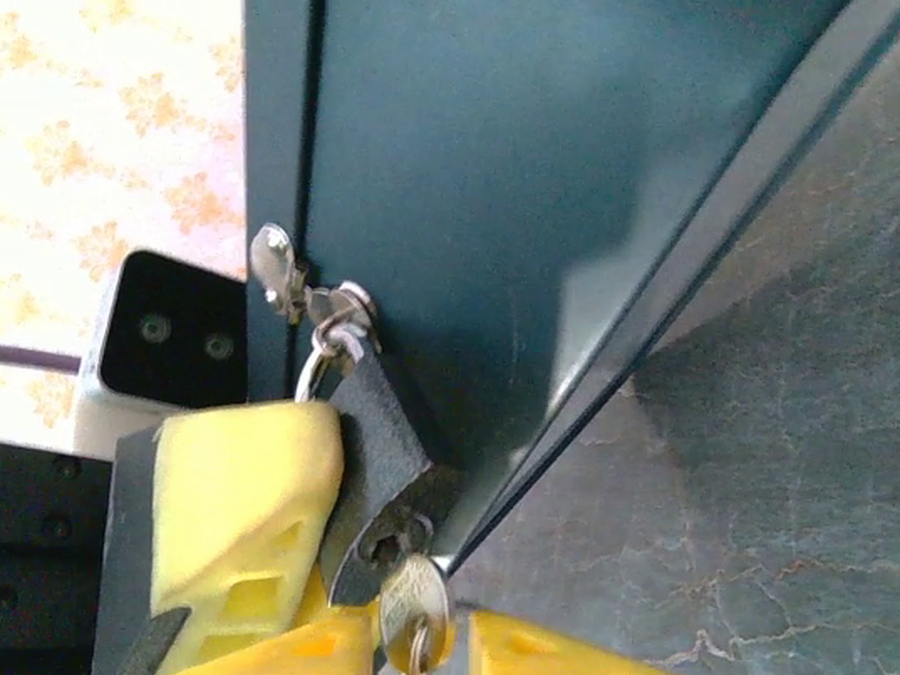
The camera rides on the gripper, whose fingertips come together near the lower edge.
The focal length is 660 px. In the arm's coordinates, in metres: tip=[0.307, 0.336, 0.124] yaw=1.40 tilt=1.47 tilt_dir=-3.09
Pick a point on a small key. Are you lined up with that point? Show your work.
Small key: pixel (414, 600)
Where the gripper would land if lowered straight down: (423, 642)
Gap right in the image ≈ 0.002 m
Gap up in the image ≈ 0.004 m
Image right, in the arm's axes = (cos(yaw), sin(yaw)) = (cos(1.40), sin(1.40)) = (0.170, 0.985)
Image up, in the arm's axes = (-sin(yaw), cos(yaw)) = (-0.985, 0.170)
Move = gap right · image right + gap up · image up = 0.002 · (0.170, 0.985) + 0.004 · (-0.985, 0.170) = (-0.004, 0.003) m
Goal = tip + move = (0.307, 0.336) + (-0.004, 0.003) = (0.303, 0.339) m
Length of the move = √((-0.004)² + 0.003²) = 0.005 m
Lined up (within 0.02 m)? 0.005 < 0.02, so yes
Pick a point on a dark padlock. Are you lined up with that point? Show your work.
Dark padlock: pixel (377, 441)
Where the gripper would land if lowered straight down: (423, 642)
Gap right in the image ≈ 0.015 m, ignoring height (the point only appears left of the landing spot because of the viewpoint)
Gap up in the image ≈ 0.022 m
Image right, in the arm's axes = (cos(yaw), sin(yaw)) = (cos(1.40), sin(1.40)) = (0.170, 0.985)
Image up, in the arm's axes = (-sin(yaw), cos(yaw)) = (-0.985, 0.170)
Move = gap right · image right + gap up · image up = 0.015 · (0.170, 0.985) + 0.022 · (-0.985, 0.170) = (-0.019, 0.019) m
Goal = tip + move = (0.307, 0.336) + (-0.019, 0.019) = (0.288, 0.355) m
Length of the move = √((-0.019)² + 0.019²) = 0.027 m
Lined up (within 0.02 m)? 0.027 ≥ 0.02, so no
